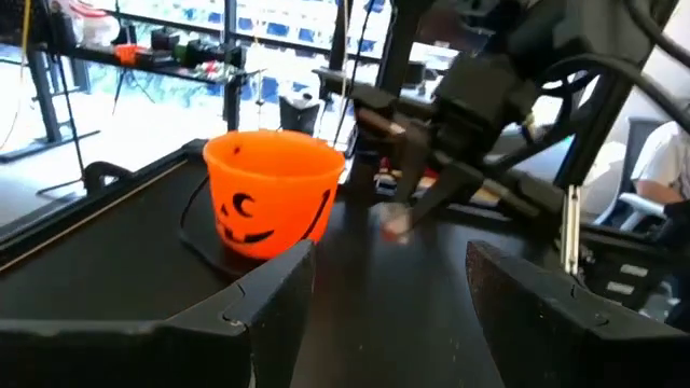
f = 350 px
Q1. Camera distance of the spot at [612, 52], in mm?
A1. 222mm

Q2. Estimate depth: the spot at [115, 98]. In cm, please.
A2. 345cm

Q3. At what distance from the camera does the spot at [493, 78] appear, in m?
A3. 0.26m

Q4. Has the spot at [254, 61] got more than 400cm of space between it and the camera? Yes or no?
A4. no

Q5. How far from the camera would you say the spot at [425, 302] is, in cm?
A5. 45cm

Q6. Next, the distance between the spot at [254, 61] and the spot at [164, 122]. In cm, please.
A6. 139cm

